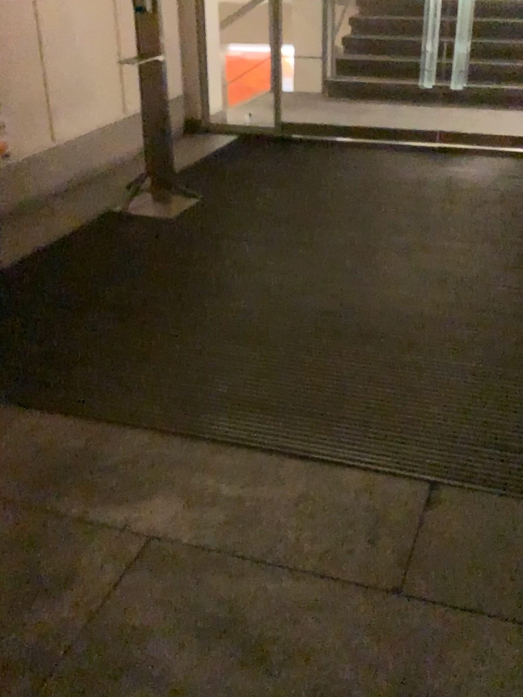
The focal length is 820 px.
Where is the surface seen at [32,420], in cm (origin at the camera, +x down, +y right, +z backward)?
(24, -76, -274)

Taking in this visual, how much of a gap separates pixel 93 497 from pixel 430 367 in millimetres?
1346

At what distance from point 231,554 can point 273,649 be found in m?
0.34

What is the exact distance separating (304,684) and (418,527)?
612 millimetres

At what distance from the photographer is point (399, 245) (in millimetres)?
4215

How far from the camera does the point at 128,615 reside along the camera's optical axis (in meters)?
1.93

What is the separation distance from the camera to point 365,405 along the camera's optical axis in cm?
279

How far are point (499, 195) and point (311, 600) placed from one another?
3.61 meters

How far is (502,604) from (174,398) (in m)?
1.35

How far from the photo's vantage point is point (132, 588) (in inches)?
79.1

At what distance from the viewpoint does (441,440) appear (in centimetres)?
259

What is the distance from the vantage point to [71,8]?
5.02 m

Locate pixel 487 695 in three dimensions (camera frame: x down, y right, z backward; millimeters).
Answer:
(730, 475, -1706)

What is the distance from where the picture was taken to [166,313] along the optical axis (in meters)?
3.52

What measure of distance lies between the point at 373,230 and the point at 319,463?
2.23m

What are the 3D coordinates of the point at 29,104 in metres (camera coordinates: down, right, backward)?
(-1.42, -1.34, -4.78)

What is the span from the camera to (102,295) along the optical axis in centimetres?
372

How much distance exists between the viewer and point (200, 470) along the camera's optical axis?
2.46 m
